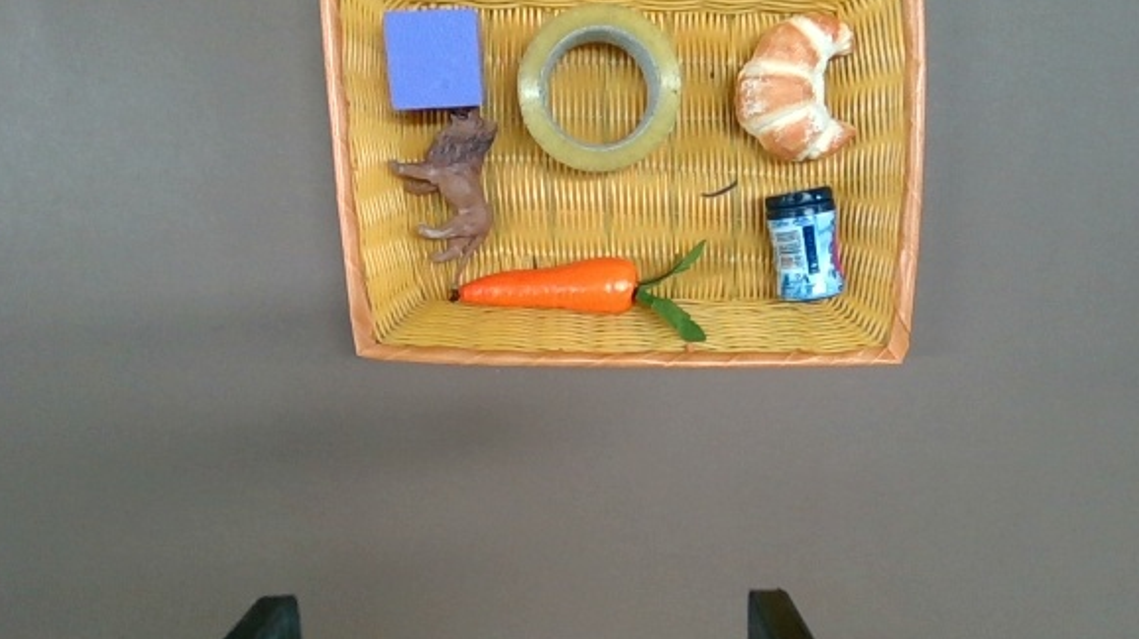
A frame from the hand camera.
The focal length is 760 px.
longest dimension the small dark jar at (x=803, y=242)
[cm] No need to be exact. Estimated 8 cm.
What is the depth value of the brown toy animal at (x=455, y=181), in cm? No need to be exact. Around 54 cm.
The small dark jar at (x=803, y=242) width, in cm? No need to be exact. roughly 5 cm
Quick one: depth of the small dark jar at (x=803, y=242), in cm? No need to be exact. The depth is 53 cm.
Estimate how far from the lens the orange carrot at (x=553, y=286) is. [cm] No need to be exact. The orange carrot at (x=553, y=286) sits about 56 cm away.
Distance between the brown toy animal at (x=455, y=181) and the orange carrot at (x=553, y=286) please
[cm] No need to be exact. I get 10 cm.
